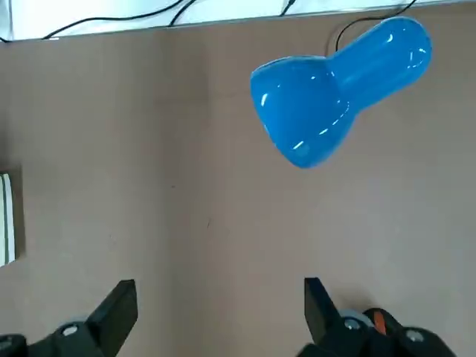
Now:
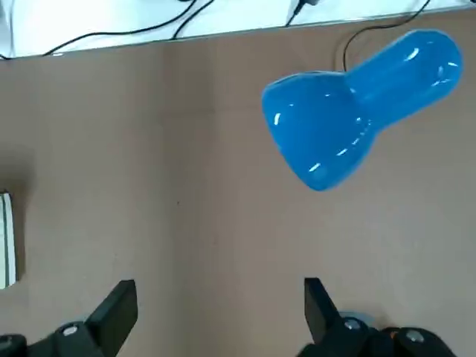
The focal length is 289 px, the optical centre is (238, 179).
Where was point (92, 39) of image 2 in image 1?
[91, 24]
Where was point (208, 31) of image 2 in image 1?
[205, 19]
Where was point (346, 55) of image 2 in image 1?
[338, 44]
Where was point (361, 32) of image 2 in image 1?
[353, 23]
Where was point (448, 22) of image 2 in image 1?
[438, 15]
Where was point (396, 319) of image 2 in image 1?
[379, 300]
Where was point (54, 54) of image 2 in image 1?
[52, 38]
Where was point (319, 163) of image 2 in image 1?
[302, 141]
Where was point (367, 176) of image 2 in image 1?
[355, 163]
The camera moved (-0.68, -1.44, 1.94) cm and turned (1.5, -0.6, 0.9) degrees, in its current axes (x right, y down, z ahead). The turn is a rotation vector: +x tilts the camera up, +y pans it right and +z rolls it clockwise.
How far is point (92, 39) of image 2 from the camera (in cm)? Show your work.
In image 1: (91, 24)
Lens distortion: small
Without the rotation = (91, 24) rotated by (-1.5, 0.6, -0.9) degrees = (94, 37)
Disparity in x = 94 - 92 = 2 px, too small to triangulate
Depth: about 53.8 cm
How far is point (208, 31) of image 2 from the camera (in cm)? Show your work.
In image 1: (205, 19)
Lens distortion: small
Without the rotation = (205, 19) rotated by (-1.5, 0.6, -0.9) degrees = (206, 29)
Disparity in x = 206 - 208 = -2 px, too small to triangulate
Depth: about 53.6 cm
